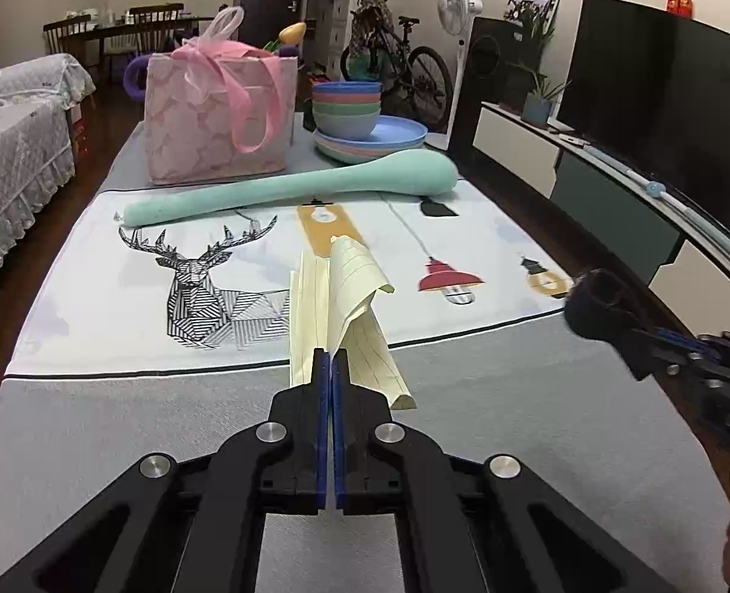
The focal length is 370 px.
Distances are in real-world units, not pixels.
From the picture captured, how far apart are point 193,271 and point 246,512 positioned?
0.308 metres

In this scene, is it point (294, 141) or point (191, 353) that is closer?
point (191, 353)

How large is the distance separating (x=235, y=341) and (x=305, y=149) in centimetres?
44.6

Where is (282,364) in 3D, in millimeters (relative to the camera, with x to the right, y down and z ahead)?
(-60, 50, 265)

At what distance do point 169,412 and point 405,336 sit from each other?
0.191 metres

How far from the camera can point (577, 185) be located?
3.937 feet

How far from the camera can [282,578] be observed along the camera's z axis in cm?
15.2

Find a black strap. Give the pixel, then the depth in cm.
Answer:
(595, 304), 16.4 cm

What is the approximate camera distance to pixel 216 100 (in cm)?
36.2

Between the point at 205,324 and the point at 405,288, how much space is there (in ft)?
0.609

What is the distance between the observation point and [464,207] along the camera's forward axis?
0.525m

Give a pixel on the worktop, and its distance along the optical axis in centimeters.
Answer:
(89, 446), 17.6 centimeters

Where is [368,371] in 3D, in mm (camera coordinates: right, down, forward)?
(2, 32, 156)

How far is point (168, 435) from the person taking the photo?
0.201 m

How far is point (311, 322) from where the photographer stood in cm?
16.2

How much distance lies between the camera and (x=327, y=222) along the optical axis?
16.85 inches

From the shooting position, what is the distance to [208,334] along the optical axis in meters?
0.271

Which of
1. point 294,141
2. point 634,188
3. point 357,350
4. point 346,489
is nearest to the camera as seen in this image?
point 346,489

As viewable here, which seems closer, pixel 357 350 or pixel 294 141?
pixel 357 350

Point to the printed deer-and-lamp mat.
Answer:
(209,260)
